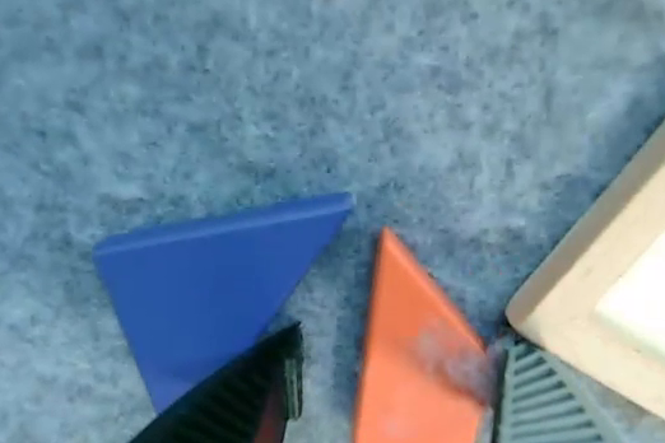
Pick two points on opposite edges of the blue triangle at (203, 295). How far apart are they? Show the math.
True size ≈ 4.4 cm
Endpoints: (123, 329), (328, 244)
Apparent size = √((328 - 123)² + (329 - 244)²) = 222 px
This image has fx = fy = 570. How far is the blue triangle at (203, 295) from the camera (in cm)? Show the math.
Depth = focal length × true size / apparent size = 570 × 4.4 / 222 = 11.3 cm
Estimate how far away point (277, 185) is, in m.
0.11
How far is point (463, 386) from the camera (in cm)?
11.5
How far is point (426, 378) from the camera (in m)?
0.12
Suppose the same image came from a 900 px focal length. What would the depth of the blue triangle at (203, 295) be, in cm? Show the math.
Depth = focal length × true size / apparent size = 900 × 4.4 / 222 = 17.8 cm
